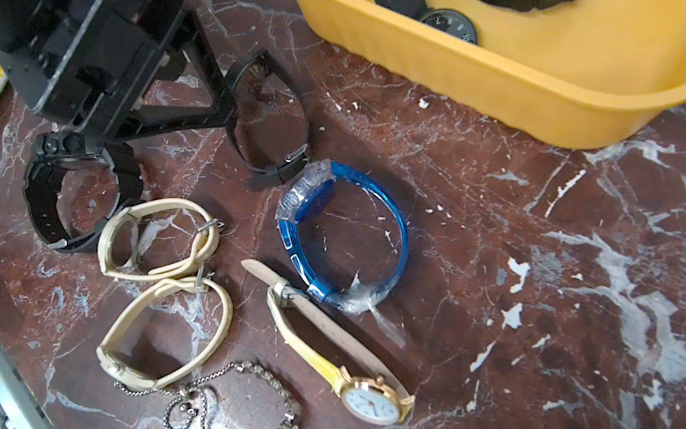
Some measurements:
more distant of pixel (x=49, y=332) / pixel (x=593, y=407): Pixel (x=49, y=332).
more distant of pixel (x=621, y=215) / pixel (x=96, y=282): Pixel (x=96, y=282).
pixel (x=303, y=154) camera range: 0.257 m.
